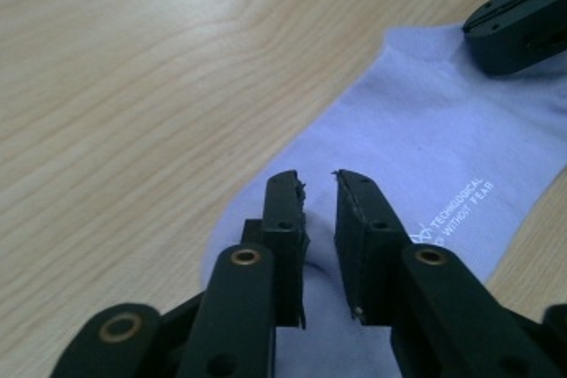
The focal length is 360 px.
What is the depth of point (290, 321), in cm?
8.0
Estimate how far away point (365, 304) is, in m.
0.078
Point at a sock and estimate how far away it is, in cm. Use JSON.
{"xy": [464, 138], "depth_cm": 14.5}
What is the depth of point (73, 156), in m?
0.142
